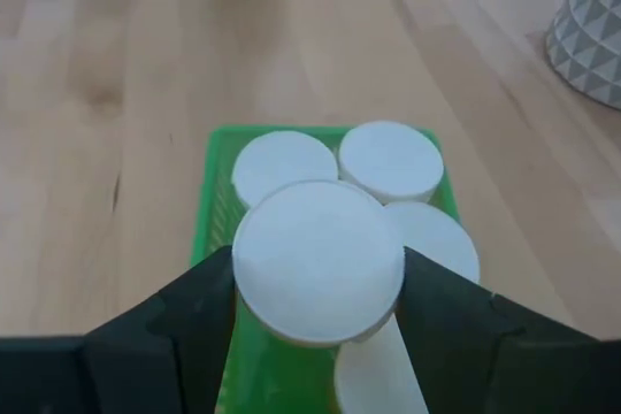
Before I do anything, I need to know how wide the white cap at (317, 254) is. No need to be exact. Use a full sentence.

Width-wise, the white cap at (317, 254) comes in at 4 cm.

